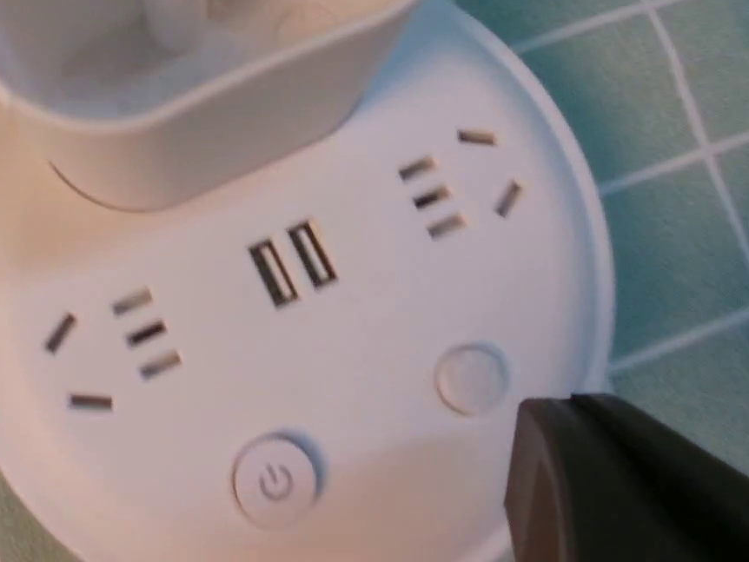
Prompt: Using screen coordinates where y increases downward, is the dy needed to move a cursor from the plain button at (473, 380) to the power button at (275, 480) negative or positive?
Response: positive

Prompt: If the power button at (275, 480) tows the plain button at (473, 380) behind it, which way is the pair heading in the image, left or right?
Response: left

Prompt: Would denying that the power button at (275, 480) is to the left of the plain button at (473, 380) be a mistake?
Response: yes

